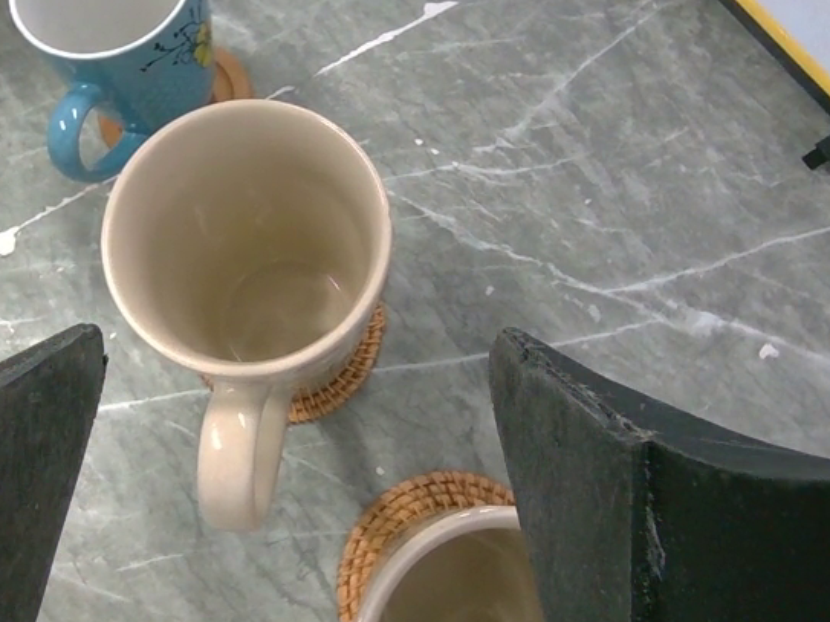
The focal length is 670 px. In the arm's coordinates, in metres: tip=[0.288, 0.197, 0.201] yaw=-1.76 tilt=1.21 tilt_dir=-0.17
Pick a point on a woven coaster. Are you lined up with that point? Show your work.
Woven coaster: at (315, 404)
Spot straight below the gripper: (311, 382)
Offset right in the picture ≈ -0.006 m
Offset up in the picture ≈ 0.010 m (measured in the arm's xy plane; from this camera angle, the point appears below the landing spot)
Picture right, in the arm's axes = (cos(yaw), sin(yaw)) = (cos(-1.76), sin(-1.76)) = (-0.188, -0.982)
Picture up, in the arm's axes = (-sin(yaw), cos(yaw)) = (0.982, -0.188)
Move = offset right × picture right + offset up × picture up = -0.006 × (-0.188, -0.982) + 0.010 × (0.982, -0.188) = (0.011, 0.004) m
New position = tip + move = (0.288, 0.197) + (0.011, 0.004) = (0.299, 0.201) m
Length of the move = √(0.011² + 0.004²) = 0.012 m
Lined up (within 0.02 m)? 0.012 < 0.02, so yes
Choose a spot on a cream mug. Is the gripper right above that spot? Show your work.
Cream mug: at (248, 233)
Spot straight below the gripper: (311, 382)
Offset right in the picture ≈ -0.032 m
Offset up in the picture ≈ 0.075 m
Picture right, in the arm's axes = (cos(yaw), sin(yaw)) = (cos(-1.76), sin(-1.76)) = (-0.188, -0.982)
Picture up, in the arm's axes = (-sin(yaw), cos(yaw)) = (0.982, -0.188)
Move = offset right × picture right + offset up × picture up = -0.032 × (-0.188, -0.982) + 0.075 × (0.982, -0.188) = (0.080, 0.017) m
New position = tip + move = (0.288, 0.197) + (0.080, 0.017) = (0.368, 0.214) m
Length of the move = √(0.080² + 0.017²) = 0.082 m
Lined up (within 0.02 m)? 0.082 ≥ 0.02, so no
